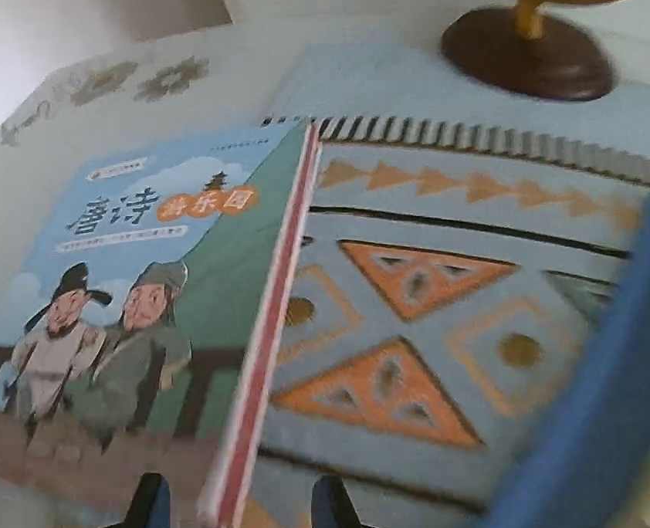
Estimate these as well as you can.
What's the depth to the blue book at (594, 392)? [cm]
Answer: approximately 15.9 centimeters
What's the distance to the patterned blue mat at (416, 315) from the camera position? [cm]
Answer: approximately 20.1 centimeters
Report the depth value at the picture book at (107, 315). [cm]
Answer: approximately 20.4 centimeters
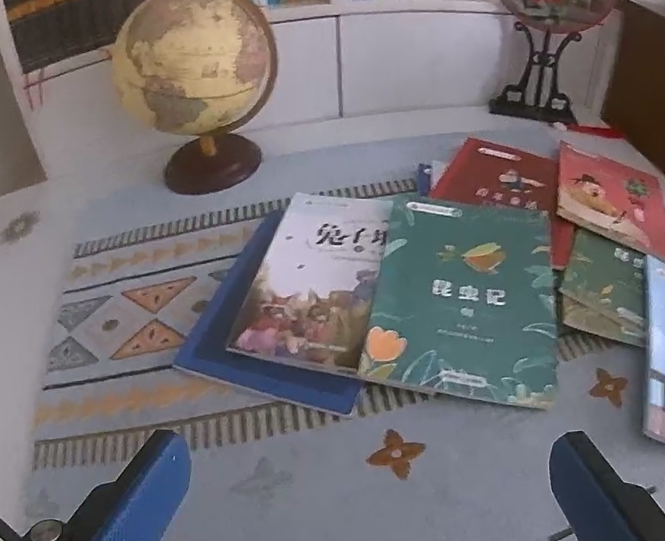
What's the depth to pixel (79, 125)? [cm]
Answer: approximately 63.1 centimeters
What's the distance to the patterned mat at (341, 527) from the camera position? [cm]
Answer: approximately 29.0 centimeters
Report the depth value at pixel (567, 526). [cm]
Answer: approximately 27.0 centimeters
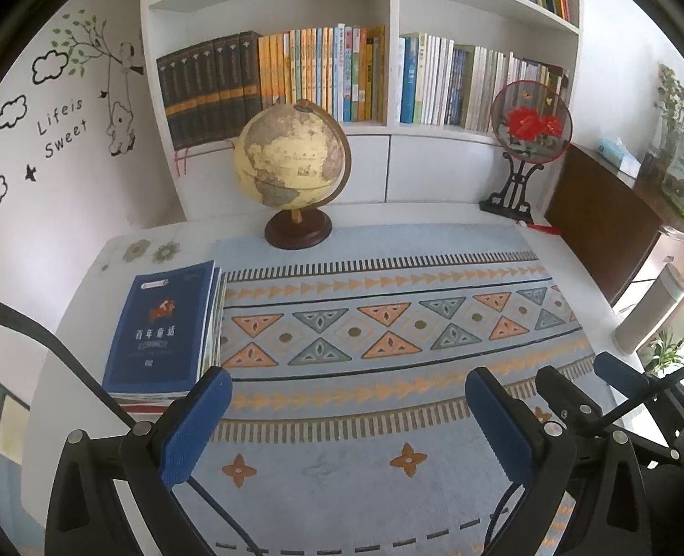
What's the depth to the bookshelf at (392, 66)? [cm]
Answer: approximately 42.8 centimeters
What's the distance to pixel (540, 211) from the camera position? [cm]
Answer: approximately 68.4 centimeters
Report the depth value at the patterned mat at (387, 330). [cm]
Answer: approximately 40.1 centimeters
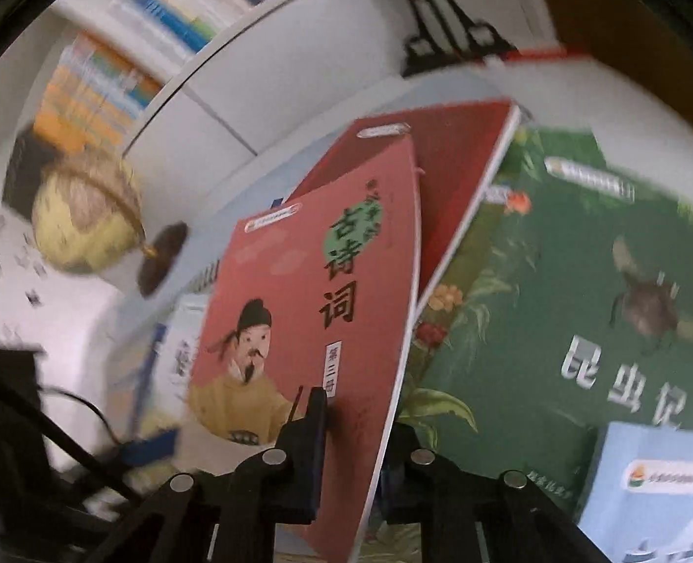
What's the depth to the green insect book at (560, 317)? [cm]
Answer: approximately 10.2 centimeters
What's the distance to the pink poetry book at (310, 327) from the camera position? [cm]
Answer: approximately 15.0 centimeters
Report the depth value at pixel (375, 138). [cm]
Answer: approximately 23.5 centimeters
